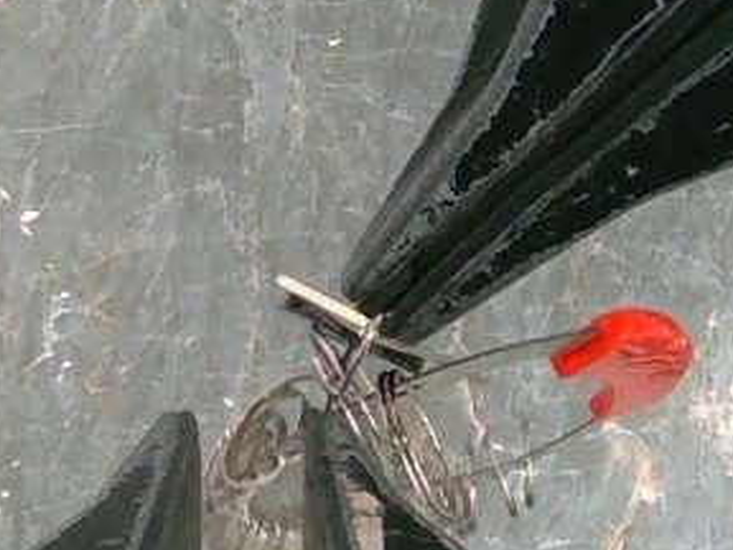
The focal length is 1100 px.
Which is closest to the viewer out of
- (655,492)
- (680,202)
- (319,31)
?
(655,492)

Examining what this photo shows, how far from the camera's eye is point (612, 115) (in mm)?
104

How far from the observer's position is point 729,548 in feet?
1.388

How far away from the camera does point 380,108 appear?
0.486 metres

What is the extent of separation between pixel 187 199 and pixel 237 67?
6.6 centimetres

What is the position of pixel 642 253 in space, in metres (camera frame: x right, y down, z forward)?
(0.110, -0.009, 0.458)

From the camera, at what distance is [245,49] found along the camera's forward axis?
0.500 metres

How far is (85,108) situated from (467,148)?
41.7cm

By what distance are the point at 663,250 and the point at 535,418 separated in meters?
0.086

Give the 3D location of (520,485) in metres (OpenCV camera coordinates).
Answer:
(0.059, 0.082, 0.436)

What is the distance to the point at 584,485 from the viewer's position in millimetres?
434

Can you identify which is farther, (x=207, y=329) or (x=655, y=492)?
(x=207, y=329)

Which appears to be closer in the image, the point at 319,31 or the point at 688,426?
the point at 688,426

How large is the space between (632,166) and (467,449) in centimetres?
34.6

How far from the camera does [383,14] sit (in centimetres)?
49.9

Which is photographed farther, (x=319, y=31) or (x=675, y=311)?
(x=319, y=31)

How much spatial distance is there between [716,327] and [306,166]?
0.591ft

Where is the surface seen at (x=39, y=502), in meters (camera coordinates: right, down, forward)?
(-0.138, 0.096, 0.449)

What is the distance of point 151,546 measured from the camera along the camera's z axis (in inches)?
3.71

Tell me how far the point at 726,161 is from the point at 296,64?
0.408m

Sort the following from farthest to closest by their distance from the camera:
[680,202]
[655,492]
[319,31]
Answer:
[319,31], [680,202], [655,492]

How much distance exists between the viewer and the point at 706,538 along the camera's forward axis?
42.5 centimetres

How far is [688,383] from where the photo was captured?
441mm
